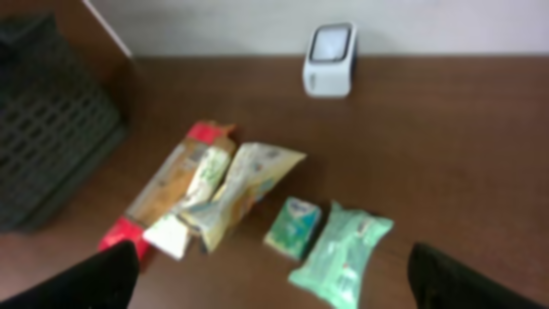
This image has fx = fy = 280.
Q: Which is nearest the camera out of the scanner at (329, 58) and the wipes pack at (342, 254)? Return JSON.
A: {"result": "wipes pack"}
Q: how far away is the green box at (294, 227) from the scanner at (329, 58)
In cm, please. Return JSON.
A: {"result_cm": 33}
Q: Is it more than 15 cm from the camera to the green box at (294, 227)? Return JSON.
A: {"result": true}
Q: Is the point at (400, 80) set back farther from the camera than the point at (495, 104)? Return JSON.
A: {"result": true}
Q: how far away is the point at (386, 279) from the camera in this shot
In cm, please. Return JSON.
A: {"result_cm": 33}
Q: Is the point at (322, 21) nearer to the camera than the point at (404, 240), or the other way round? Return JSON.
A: {"result": "point at (404, 240)"}
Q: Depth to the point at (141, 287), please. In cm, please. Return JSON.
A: {"result_cm": 42}
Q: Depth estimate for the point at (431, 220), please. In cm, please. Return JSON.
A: {"result_cm": 36}
